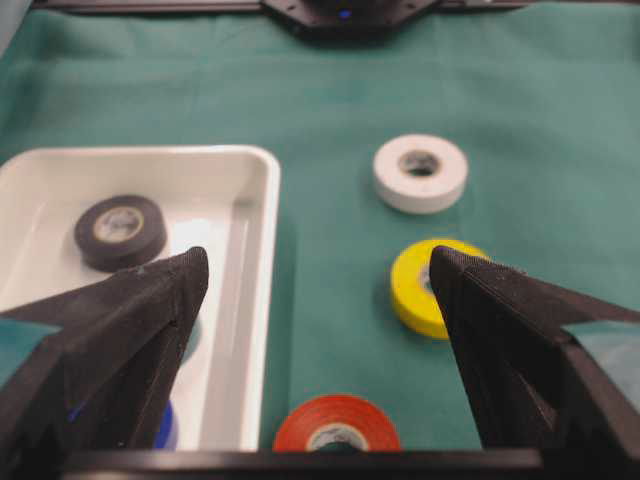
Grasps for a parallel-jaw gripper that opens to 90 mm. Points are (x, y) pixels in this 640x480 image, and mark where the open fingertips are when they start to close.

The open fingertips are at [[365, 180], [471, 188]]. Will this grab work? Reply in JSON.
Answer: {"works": true}

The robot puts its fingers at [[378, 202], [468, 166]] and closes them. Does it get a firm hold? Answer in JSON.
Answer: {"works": true}

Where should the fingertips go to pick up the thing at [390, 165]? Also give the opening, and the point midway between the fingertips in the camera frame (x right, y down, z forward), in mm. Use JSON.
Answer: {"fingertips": [[365, 170], [472, 183]], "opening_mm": 90, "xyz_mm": [90, -49, 535]}

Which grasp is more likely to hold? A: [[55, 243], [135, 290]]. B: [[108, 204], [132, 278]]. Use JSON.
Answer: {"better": "B", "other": "slips"}

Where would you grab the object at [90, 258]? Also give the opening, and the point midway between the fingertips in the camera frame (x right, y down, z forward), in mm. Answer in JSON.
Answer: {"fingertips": [[67, 257], [177, 218]], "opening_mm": 88, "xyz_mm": [-147, 2, 497]}

